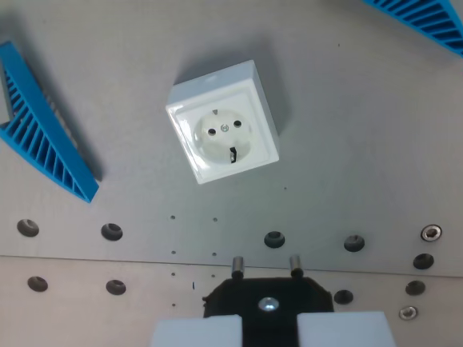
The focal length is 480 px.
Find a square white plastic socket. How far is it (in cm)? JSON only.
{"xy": [219, 111], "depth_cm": 32.5}
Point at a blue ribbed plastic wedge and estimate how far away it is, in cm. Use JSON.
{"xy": [34, 133], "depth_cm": 34.3}
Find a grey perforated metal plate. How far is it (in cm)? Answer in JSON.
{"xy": [395, 131], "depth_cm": 37.6}
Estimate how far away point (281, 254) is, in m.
0.429
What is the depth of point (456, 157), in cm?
38.8
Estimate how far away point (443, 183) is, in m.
0.399
